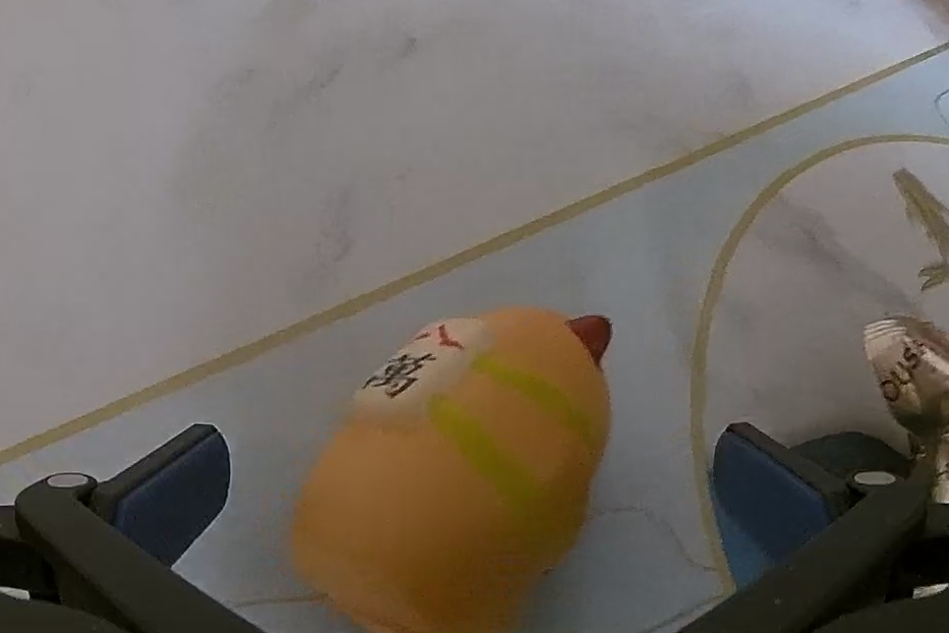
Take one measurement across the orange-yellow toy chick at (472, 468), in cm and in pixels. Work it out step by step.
True span ~ 4.9 cm
Edges: (354, 397), (580, 533)
Span in pixels = sqrt((580 - 354)**2 + (533 - 397)**2) = 264 px
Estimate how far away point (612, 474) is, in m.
0.173
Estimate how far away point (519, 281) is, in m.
0.205
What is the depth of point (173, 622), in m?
0.063
